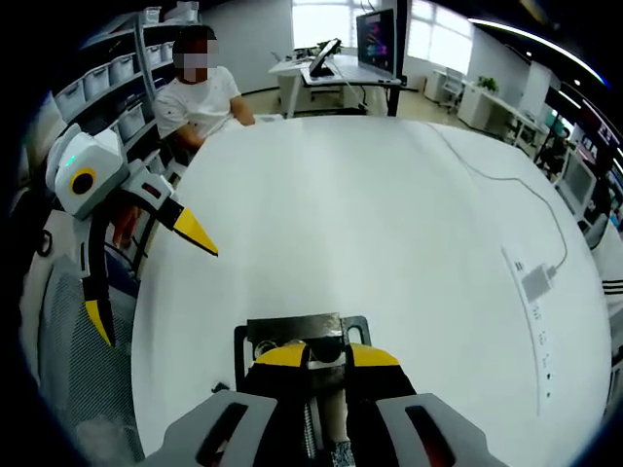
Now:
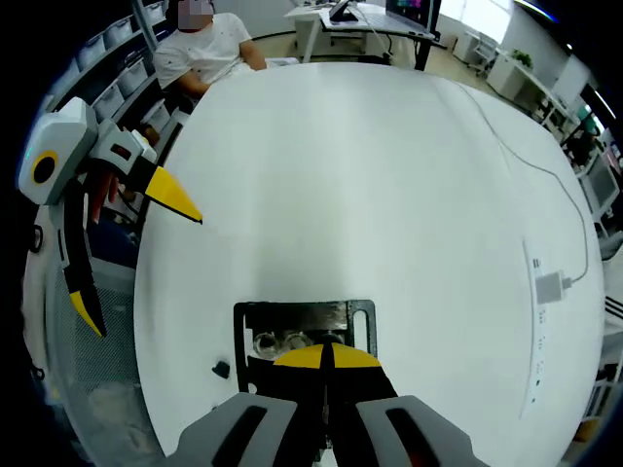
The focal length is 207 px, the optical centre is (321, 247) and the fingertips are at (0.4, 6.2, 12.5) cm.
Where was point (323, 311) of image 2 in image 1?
[320, 321]
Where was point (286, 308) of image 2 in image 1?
[285, 321]
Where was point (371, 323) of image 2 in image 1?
[365, 336]
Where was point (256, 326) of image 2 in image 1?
[257, 339]
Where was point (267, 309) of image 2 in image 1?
[268, 322]
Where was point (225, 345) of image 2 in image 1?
[224, 369]
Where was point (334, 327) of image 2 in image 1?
[330, 334]
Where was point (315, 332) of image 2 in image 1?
[314, 339]
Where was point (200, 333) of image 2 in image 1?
[199, 356]
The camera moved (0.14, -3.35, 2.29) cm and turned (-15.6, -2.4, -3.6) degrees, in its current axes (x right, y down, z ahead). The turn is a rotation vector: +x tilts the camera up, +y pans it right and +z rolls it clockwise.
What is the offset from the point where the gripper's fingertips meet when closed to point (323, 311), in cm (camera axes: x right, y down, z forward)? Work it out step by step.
Match in image 1: (320, 321)
Lens distortion: small
With the camera's turn undone = (320, 321) rotated by (15.6, 2.4, 3.6) degrees = (326, 262)
Parallax in y = 262 - 311 = -49 px
Pixels from centre = 262 - 247 = 15 px
Depth = (focal length * move down - pixels from centre * move ahead) / parallax = (207 * (-3.35) - 15 * 2.29) / (-49) = (-693.45 - 34.35) / (-49) = -727.8 / (-49) = 14.9 cm
Right of the camera ≈ 0.1 cm
Down from the camera ≈ 4.8 cm
From the fingertips = (right, down, depth) - fingertips = (0.1, 4.8, 14.9) - (0.4, 6.2, 12.5) = (-0.3, -1.4, 2.4) cm
Is that point where the fingertips would close? no
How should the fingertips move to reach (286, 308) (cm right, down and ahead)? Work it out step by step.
Match in image 1: (285, 321)
Lens distortion: small
With the camera's turn undone = (285, 321) rotated by (15.6, 2.4, 3.6) degrees = (293, 260)
Parallax in y = 260 - 308 = -48 px
Pixels from centre = 260 - 247 = 13 px
Depth = (focal length * move down - pixels from centre * move ahead) / parallax = (207 * (-3.35) - 13 * 2.29) / (-48) = (-693.45 - 29.77) / (-48) = -723.22 / (-48) = 15.1 cm
Right of the camera ≈ -2.7 cm
Down from the camera ≈ 4.7 cm
From the fingertips = (right, down, depth) - fingertips = (-2.7, 4.7, 15.1) - (0.4, 6.2, 12.5) = (-3.1, -1.5, 2.6) cm
Is that point where the fingertips would close? no
